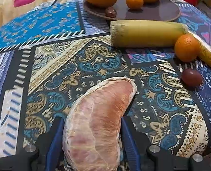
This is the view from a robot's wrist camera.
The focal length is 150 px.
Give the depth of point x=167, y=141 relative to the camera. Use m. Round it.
0.11 metres.
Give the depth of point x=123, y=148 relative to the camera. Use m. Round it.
0.11 metres.
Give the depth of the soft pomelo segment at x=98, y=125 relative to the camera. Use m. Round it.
0.11 metres.
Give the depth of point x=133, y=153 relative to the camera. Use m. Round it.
0.08 metres.
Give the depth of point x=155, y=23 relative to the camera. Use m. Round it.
0.18 metres.
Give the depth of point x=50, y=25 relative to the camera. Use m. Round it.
0.24 metres.
